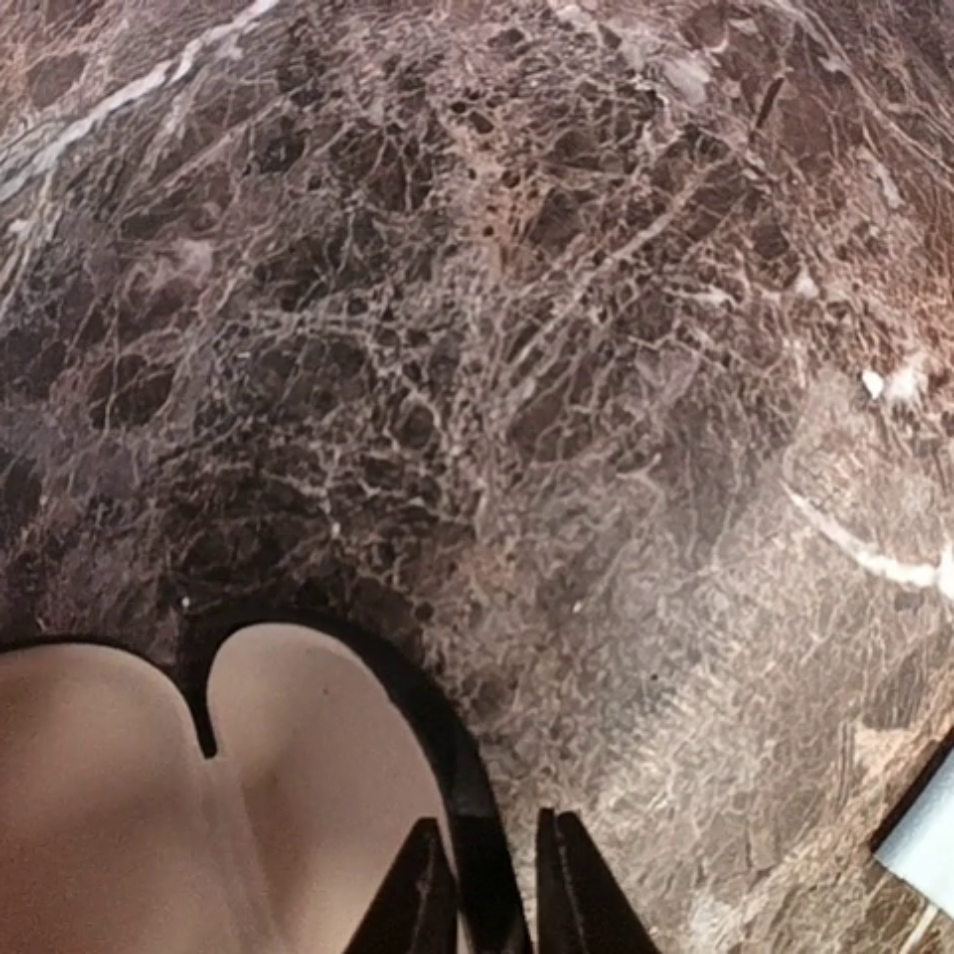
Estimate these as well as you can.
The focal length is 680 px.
Query: How much do the fingers need to go left or right to get in line with the open case at (82, 794)?
Result: 3.1 inches to the left
Query: Approach-axis distance from fingertips to the open case at (82, 794), please.
Result: 0.3 inches
